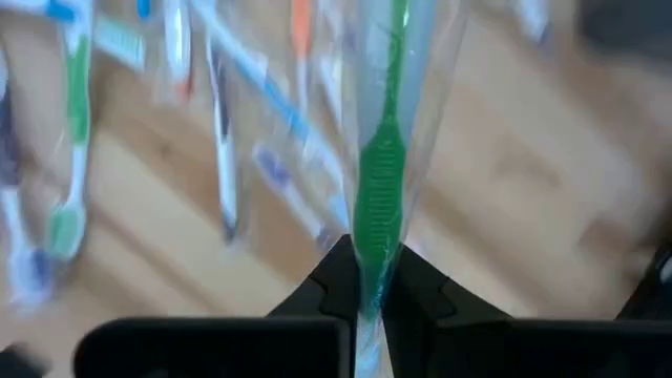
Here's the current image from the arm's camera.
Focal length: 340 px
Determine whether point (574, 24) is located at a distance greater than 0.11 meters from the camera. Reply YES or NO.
YES

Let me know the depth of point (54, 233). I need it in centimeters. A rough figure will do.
Roughly 19 centimeters

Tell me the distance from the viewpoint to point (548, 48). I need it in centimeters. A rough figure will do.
Roughly 24 centimeters

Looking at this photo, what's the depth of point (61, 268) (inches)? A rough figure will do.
Roughly 7 inches

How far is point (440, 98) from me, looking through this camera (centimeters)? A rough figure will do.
Roughly 23 centimeters

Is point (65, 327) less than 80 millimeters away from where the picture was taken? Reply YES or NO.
NO

